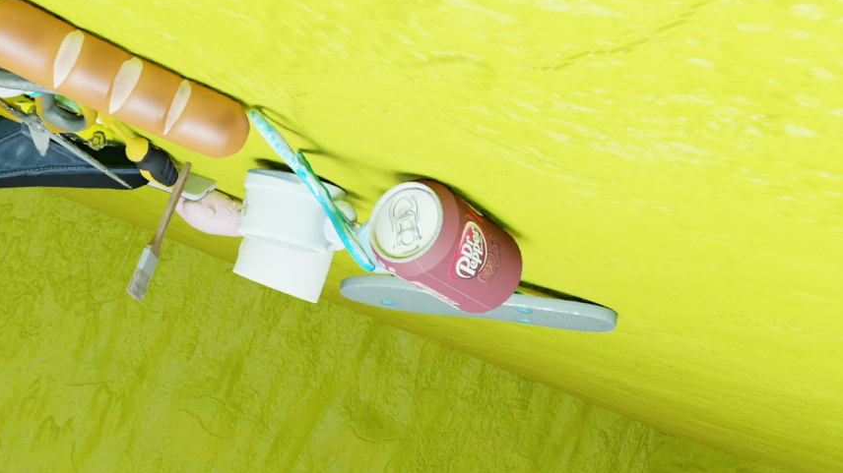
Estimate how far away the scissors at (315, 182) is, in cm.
56.5
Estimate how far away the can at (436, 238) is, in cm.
59.0
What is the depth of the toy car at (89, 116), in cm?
80.9
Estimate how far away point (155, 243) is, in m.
0.88
